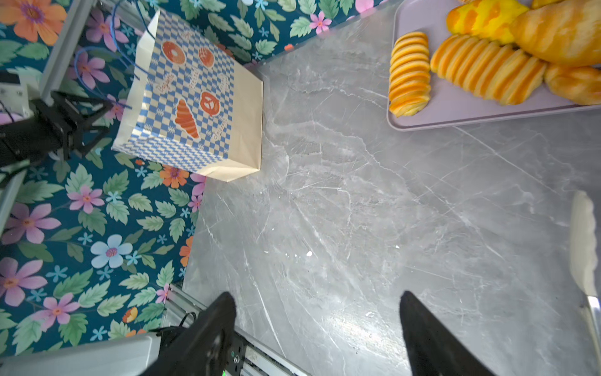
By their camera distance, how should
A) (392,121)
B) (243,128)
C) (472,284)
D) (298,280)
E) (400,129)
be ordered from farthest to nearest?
(243,128)
(298,280)
(392,121)
(400,129)
(472,284)

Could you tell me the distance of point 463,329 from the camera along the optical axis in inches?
10.92

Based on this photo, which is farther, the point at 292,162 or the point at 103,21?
the point at 103,21

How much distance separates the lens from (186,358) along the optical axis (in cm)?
6.3

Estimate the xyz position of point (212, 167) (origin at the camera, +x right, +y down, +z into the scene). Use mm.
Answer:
(-268, -36, 550)

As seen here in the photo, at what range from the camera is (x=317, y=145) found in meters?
0.485

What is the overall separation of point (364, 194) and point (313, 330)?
25.7 cm

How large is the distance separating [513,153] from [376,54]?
306 millimetres

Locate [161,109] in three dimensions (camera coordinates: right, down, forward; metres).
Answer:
(-0.299, -0.132, 0.408)

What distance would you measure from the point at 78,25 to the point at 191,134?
16.84 inches

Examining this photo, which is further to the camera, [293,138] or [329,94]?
[293,138]

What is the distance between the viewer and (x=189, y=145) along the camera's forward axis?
1.457 ft

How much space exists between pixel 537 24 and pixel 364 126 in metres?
0.251

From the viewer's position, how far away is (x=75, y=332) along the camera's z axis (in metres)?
0.547

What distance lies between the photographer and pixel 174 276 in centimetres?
73.0

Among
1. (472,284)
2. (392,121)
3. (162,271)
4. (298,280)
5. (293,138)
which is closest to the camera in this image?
(472,284)

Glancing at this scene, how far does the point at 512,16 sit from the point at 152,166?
906mm

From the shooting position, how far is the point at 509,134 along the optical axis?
0.960ft

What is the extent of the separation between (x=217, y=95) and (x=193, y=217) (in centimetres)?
46.3

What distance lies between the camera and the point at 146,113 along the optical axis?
1.267ft

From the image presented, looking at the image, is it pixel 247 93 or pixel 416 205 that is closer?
pixel 416 205

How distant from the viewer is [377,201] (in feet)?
1.237

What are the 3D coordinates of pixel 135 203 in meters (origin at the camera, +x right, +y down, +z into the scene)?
(-0.552, 0.062, 0.647)
